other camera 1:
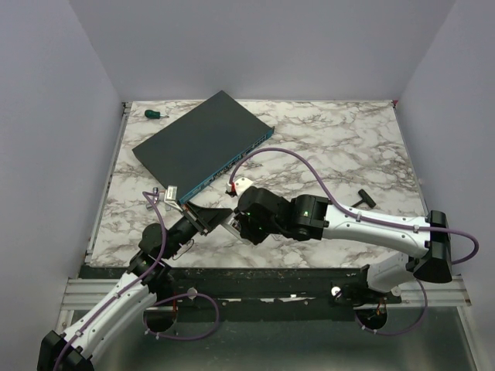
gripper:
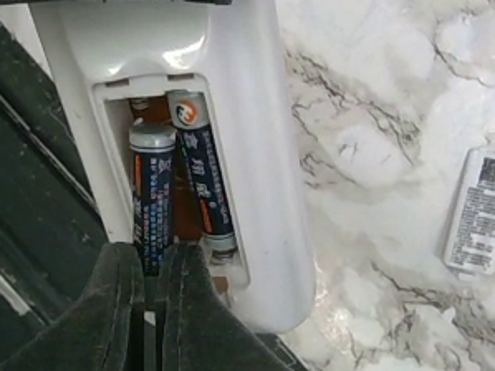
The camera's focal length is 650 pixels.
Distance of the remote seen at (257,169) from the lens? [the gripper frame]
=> roughly 136 millimeters
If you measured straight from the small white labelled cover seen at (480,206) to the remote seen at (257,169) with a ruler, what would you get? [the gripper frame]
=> roughly 204 millimeters
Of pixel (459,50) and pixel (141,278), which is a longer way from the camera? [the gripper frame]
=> pixel (459,50)
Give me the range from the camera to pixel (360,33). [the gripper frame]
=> roughly 305 millimeters
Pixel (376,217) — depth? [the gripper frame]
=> roughly 320 millimeters
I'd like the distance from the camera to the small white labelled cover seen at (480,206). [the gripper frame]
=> roughly 311 millimeters
